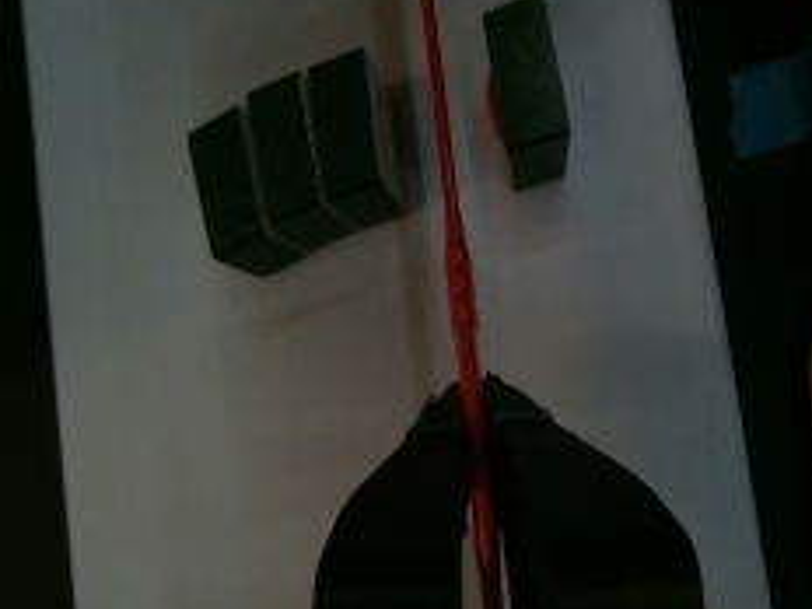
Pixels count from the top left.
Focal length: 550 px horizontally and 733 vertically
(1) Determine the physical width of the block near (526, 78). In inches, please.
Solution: 0.7 inches
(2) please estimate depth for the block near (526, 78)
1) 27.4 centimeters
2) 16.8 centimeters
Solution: 2) 16.8 centimeters
